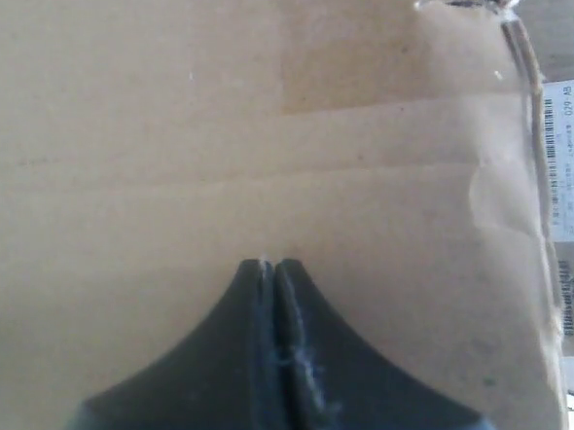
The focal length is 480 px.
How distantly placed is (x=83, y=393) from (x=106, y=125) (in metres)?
0.091

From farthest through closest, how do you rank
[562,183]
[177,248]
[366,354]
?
1. [562,183]
2. [177,248]
3. [366,354]

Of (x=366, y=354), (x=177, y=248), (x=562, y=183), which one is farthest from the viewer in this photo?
(x=562, y=183)

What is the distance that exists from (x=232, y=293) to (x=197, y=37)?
0.102 m

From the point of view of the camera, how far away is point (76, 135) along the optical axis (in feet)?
0.561

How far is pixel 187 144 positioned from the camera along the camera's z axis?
0.526 ft

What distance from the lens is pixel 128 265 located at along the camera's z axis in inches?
6.40

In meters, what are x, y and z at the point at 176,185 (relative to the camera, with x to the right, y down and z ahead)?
(-0.037, -0.010, 0.160)

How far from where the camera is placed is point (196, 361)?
0.071 m

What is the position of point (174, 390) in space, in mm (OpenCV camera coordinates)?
(-14, 22, 61)

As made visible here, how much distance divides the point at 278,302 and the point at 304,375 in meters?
0.035

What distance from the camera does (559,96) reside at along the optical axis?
1.019ft

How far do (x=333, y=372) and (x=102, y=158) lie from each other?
0.420 ft

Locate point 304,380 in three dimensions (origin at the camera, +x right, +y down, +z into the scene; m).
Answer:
(0.002, 0.023, 0.068)

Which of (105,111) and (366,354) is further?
(105,111)

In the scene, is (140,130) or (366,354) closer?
(366,354)

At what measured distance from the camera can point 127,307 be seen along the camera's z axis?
162 mm

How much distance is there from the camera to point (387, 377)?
0.230 feet

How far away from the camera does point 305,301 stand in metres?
0.096

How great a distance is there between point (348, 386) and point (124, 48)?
147mm

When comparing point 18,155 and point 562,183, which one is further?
point 562,183

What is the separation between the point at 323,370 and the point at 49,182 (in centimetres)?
14.1

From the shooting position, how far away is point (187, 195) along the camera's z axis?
6.27 inches
